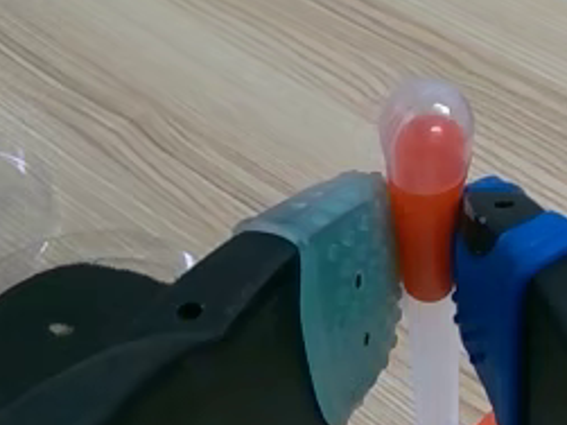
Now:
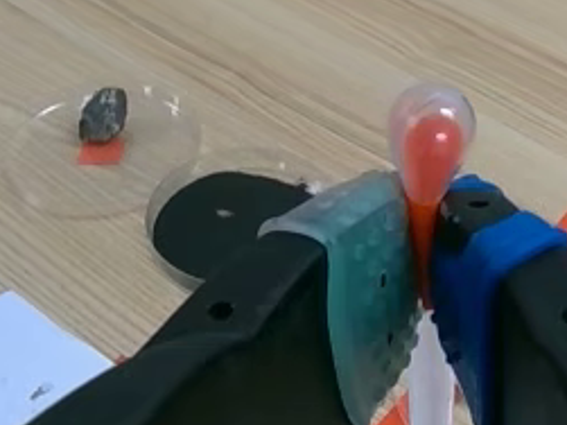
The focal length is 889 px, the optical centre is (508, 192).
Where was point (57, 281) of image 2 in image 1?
out of view
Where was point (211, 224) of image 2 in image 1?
[37, 344]
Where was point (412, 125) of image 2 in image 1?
moved
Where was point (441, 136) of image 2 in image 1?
moved
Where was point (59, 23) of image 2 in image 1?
out of view
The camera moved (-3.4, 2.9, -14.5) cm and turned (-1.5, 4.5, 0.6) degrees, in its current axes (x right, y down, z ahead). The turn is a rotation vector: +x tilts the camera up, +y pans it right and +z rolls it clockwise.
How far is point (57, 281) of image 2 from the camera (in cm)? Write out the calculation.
Match in image 1: out of view, so can't triangulate
Depth ≈ 38.4 cm
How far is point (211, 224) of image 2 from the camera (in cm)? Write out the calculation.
Match in image 1: (37, 344)
Lens distortion: too large to triangulate
Depth ≈ 41.6 cm
